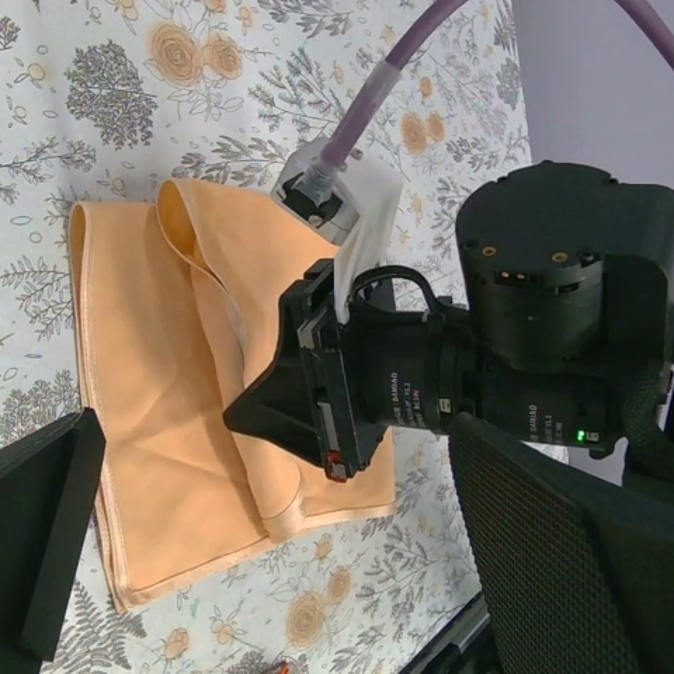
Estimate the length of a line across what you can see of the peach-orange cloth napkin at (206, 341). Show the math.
True size ≈ 25.8 cm
Edges: (166, 183), (261, 551)
Apparent size = √((261 − 166)² + (551 − 183)²) = 380 px
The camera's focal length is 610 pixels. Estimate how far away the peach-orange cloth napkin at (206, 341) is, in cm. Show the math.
Distance = focal length × true size / apparent size = 610 × 25.8 / 380 = 41.4 cm
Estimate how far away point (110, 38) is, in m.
0.358
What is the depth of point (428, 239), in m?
0.582
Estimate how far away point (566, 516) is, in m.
0.087
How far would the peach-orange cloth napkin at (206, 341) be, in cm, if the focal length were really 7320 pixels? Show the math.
Distance = focal length × true size / apparent size = 7320 × 25.8 / 380 = 497.0 cm
